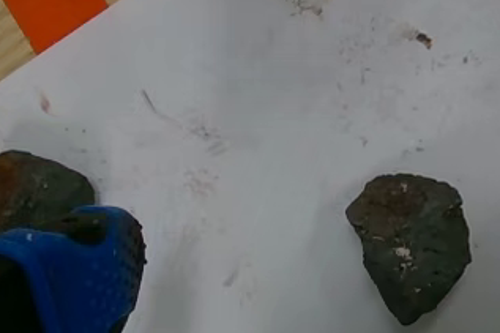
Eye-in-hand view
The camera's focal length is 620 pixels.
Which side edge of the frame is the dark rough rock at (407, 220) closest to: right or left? right
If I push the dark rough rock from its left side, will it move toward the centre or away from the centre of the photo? away from the centre
